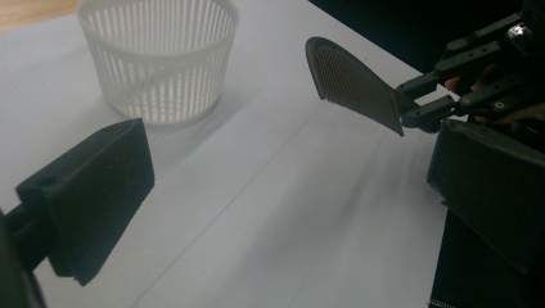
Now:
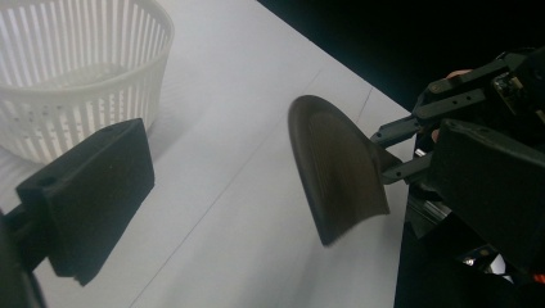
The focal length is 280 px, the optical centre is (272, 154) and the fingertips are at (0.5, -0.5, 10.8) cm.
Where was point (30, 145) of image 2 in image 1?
[130, 110]
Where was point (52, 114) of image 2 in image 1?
[146, 87]
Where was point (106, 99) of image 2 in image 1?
[184, 73]
